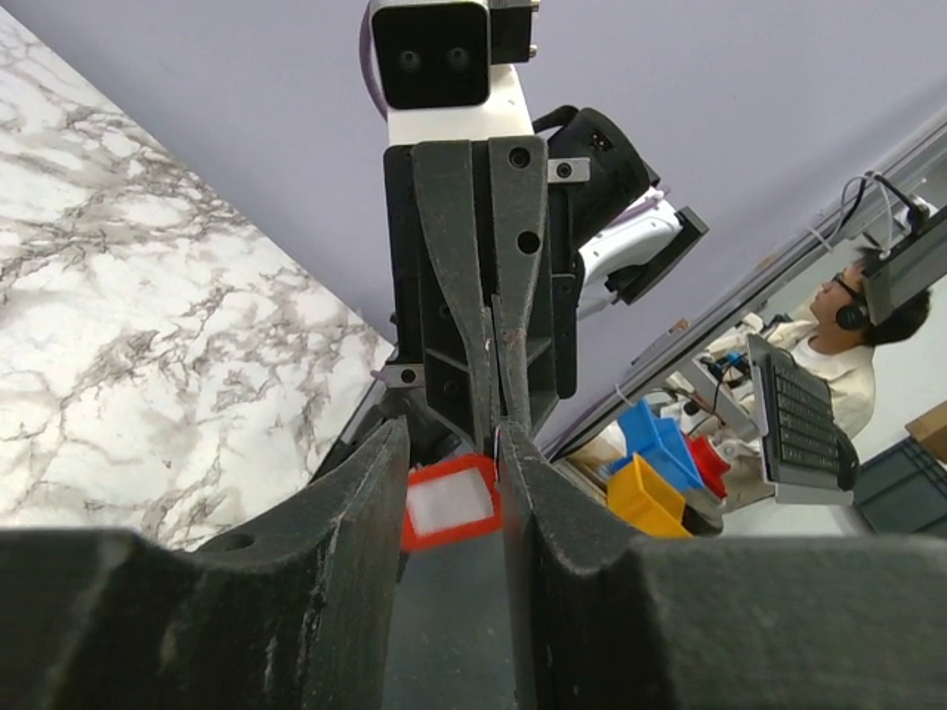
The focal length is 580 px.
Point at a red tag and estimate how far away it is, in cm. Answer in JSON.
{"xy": [452, 506], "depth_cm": 15.9}
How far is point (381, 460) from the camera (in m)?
0.113
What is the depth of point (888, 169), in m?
0.700
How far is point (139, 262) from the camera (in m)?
0.613
